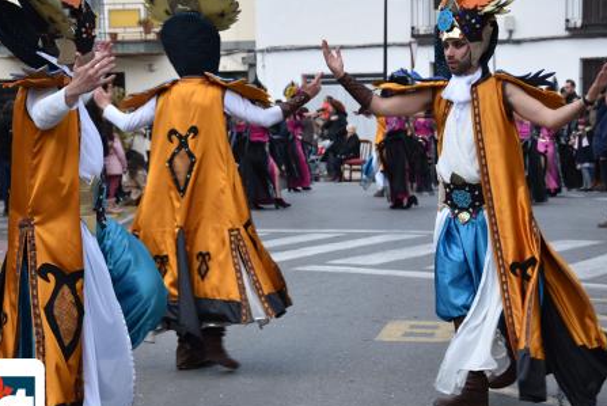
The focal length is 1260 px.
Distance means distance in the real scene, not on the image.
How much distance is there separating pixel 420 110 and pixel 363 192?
17.3 m

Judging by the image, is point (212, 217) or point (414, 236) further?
point (414, 236)

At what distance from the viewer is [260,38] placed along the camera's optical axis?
37.6 m

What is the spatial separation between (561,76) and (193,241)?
26.8 metres

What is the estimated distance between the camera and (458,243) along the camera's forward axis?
651cm

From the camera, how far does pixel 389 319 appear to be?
9.39m

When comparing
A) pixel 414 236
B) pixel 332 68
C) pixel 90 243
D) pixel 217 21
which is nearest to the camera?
pixel 90 243

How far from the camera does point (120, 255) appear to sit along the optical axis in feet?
19.5

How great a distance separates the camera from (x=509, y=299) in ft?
20.6

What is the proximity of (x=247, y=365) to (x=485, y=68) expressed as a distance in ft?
8.05

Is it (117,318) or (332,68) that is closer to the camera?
(117,318)

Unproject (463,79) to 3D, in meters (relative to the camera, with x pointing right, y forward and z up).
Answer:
(0.84, 6.58, 0.65)

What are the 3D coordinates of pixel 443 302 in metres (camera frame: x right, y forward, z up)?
(0.72, 6.48, -0.51)

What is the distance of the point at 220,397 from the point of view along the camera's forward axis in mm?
6936

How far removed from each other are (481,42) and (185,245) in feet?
7.17

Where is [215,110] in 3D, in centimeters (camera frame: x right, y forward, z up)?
(-54, 764, 56)

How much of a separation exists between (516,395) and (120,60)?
112 feet

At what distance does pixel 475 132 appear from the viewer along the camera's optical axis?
21.1ft

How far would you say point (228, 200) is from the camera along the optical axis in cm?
757

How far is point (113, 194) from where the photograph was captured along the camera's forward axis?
20429mm

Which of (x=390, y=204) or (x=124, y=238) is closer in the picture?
(x=124, y=238)

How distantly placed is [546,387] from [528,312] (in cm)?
56

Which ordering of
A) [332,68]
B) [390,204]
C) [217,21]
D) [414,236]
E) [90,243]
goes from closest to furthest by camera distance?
[90,243], [332,68], [217,21], [414,236], [390,204]
